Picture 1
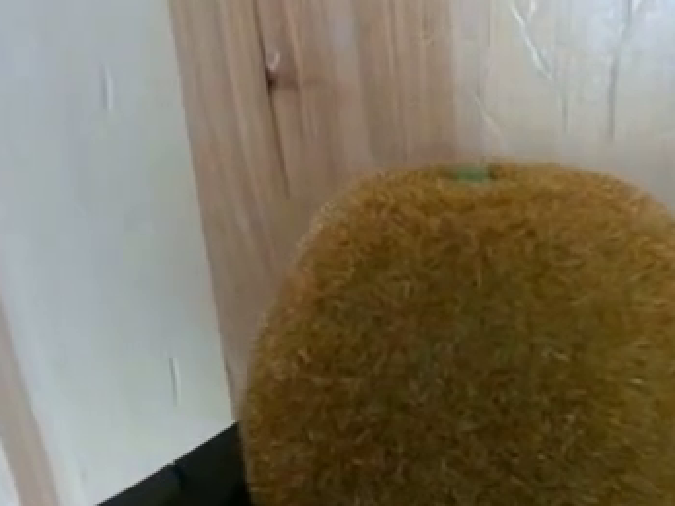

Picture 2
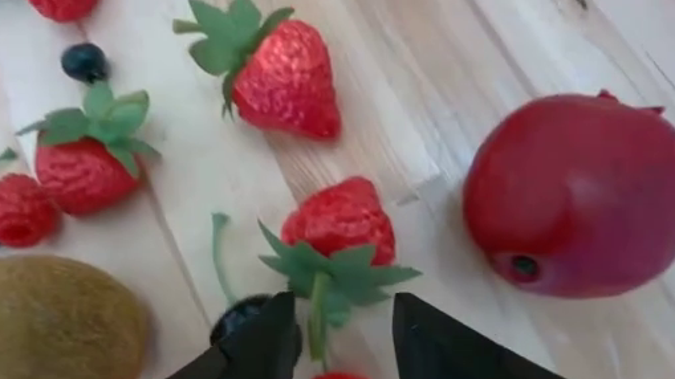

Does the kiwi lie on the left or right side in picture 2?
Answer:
Left.
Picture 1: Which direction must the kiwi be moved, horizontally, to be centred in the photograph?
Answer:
Left.
